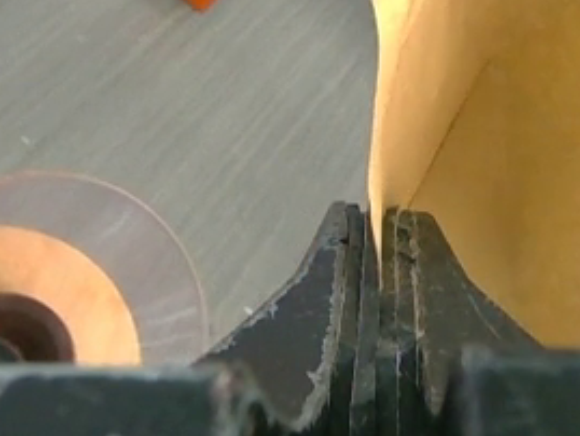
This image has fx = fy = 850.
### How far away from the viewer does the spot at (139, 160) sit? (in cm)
Approximately 62.3 cm.

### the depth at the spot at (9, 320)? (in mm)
Somewhere near 394 mm.

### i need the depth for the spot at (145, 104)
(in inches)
Depth: 25.2 in.

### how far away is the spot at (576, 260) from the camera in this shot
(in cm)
Looks like 14.1 cm.

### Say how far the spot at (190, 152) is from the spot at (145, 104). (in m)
About 0.048 m.

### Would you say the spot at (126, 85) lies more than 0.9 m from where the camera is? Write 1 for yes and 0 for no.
0

